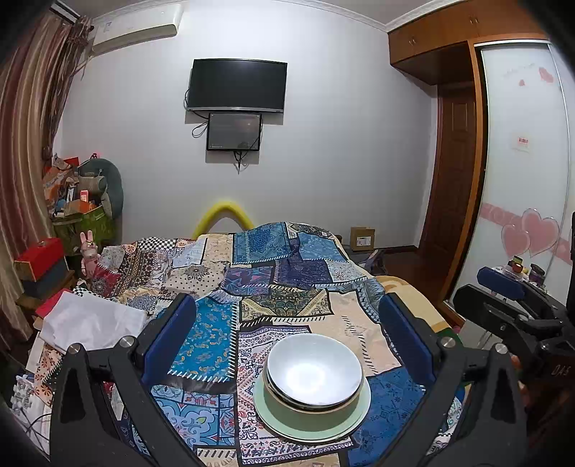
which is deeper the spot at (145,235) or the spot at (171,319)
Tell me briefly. Farther: the spot at (145,235)
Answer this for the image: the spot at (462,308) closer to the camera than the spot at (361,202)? Yep.
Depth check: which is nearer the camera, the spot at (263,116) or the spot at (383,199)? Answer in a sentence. The spot at (263,116) is closer to the camera.
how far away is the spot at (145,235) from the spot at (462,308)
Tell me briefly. Estimated: 201 centimetres.
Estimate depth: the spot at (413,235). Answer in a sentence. It's roughly 235 centimetres from the lens.
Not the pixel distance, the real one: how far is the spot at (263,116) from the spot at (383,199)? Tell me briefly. 138 centimetres or so.
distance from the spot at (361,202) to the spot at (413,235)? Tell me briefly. Around 93 centimetres.
